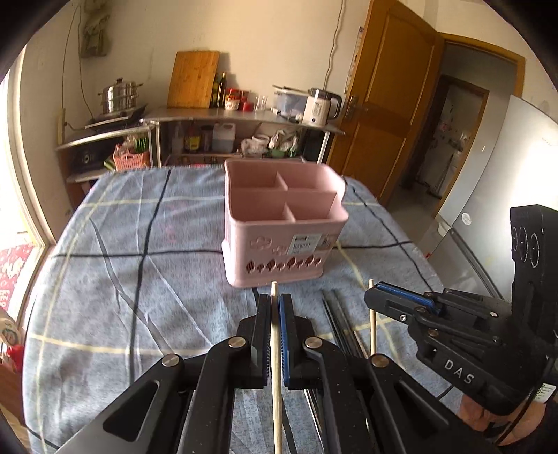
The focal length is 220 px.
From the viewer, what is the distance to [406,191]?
8.963 ft

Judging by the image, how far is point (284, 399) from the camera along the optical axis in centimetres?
18.8

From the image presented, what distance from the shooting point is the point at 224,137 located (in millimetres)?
1339

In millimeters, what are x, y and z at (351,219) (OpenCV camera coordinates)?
(165, -55, 453)

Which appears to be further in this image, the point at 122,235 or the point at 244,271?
the point at 122,235

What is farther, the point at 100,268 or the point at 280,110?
the point at 280,110

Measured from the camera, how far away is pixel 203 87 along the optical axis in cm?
109.8

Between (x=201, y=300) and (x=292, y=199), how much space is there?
17.2 cm

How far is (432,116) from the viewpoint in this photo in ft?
6.777

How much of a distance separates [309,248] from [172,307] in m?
0.191

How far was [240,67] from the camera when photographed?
3.626 ft

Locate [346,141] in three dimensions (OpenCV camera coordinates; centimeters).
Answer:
(49.8, -72.6, 134.0)

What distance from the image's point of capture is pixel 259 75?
1.179 meters

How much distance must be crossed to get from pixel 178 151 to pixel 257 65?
842mm

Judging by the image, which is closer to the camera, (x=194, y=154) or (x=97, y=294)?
(x=97, y=294)

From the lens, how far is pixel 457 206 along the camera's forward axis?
6.425 ft

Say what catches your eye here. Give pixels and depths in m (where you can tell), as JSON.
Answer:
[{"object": "chopstick", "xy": [275, 366]}, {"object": "basket", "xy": [284, 223], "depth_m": 0.229}]

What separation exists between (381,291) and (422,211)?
298.2 centimetres
